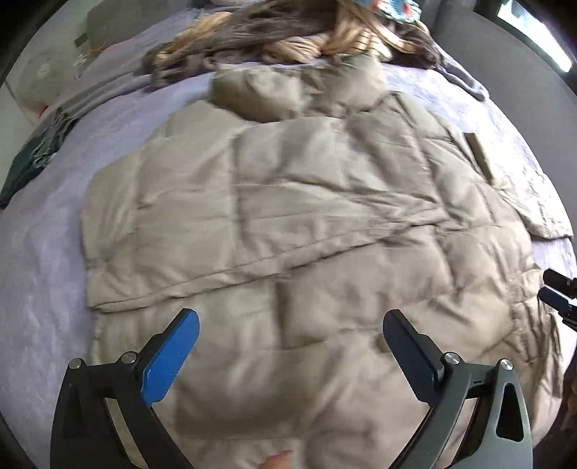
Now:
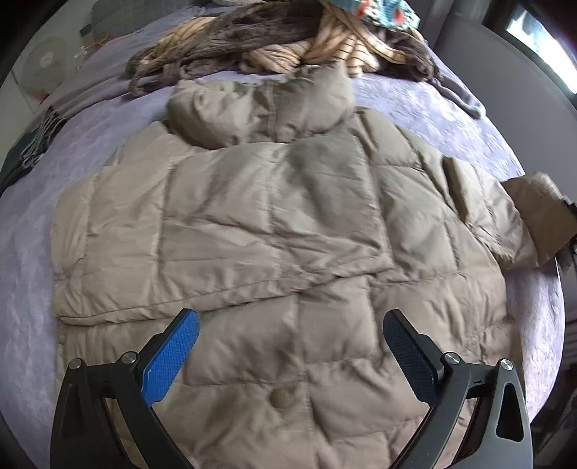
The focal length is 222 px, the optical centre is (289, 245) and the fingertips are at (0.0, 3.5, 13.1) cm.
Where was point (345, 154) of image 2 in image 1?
[396, 126]
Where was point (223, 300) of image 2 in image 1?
[319, 251]
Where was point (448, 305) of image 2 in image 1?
[494, 248]
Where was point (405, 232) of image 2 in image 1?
[451, 191]
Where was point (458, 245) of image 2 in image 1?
[490, 202]
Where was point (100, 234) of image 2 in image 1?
[158, 203]
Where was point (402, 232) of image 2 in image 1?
[449, 190]
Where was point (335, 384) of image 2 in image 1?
[427, 320]
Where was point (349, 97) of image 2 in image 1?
[384, 81]
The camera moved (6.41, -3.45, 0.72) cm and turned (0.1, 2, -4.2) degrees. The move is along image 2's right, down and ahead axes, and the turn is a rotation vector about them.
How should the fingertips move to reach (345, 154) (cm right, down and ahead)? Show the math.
In image 1: (396, 126)
Lens distortion: too large to triangulate
Depth ≈ 19.7 cm
Right of the camera ≈ 5.4 cm
Down from the camera ≈ -8.8 cm
From the fingertips = (right, down, depth) − fingertips = (5.4, -8.8, 19.7) − (0.0, 3.5, 13.1) = (5.4, -12.3, 6.6) cm
Between the fingers? no
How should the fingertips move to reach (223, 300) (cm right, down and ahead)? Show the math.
In image 1: (319, 251)
Lens distortion: small
Without the rotation = (319, 251) rotated by (-0.1, -2, 4.2) degrees = (311, 253)
Disparity in x = 311 − 223 = 88 px
Pixels from centre = 311 − 289 = 22 px
Depth = (focal length × move right − pixels from centre × move ahead) ÷ disparity = (222 × 6.41 − 22 × 0.72) ÷ 88 = (1423.02 − 15.84) ÷ 88 = 1407.18 ÷ 88 = 16.0 cm
Right of the camera ≈ -5.0 cm
Down from the camera ≈ 4.2 cm
From the fingertips = (right, down, depth) − fingertips = (-5.0, 4.2, 16.0) − (0.0, 3.5, 13.1) = (-5.0, 0.7, 2.9) cm
Between the fingers? no
